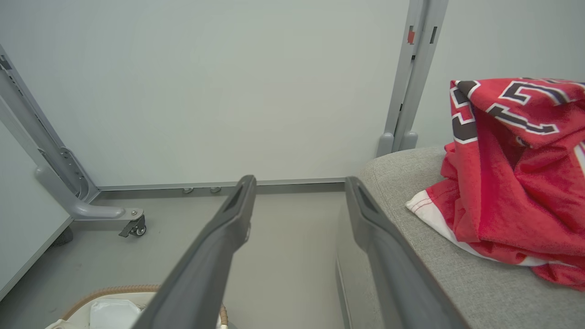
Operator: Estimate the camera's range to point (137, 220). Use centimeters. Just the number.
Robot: 64.4
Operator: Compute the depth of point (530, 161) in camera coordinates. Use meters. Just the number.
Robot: 0.184
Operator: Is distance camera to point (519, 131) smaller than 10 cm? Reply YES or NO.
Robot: NO
